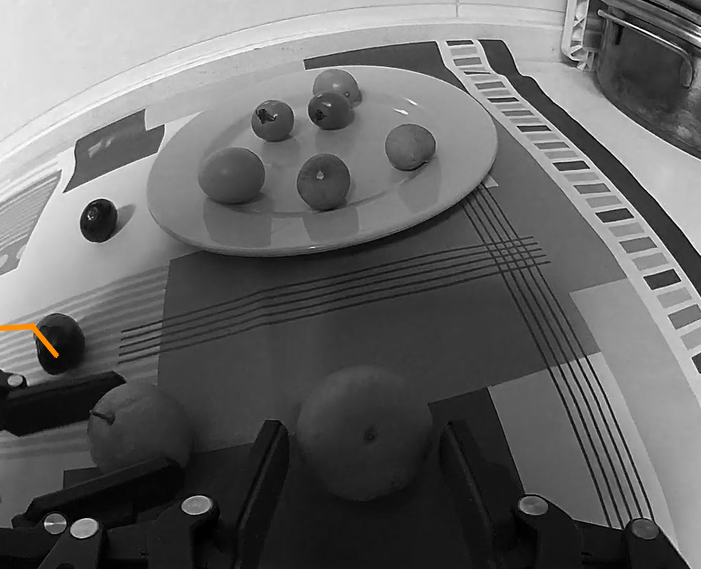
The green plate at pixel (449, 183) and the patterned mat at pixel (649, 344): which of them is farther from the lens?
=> the green plate
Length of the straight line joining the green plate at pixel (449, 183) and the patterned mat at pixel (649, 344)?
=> 12.3 centimeters
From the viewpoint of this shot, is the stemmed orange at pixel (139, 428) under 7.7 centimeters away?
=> no
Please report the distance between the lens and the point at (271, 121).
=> 24.2 centimeters
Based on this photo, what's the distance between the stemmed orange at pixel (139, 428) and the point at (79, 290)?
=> 13.9 centimeters
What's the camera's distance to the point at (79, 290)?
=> 20.1 centimeters
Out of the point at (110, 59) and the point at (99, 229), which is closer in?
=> the point at (99, 229)
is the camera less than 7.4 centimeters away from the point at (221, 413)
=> no
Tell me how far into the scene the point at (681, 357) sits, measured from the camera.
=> 13.2 centimeters
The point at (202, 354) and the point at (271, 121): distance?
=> 15.9 centimeters
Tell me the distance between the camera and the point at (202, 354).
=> 16.2 centimeters
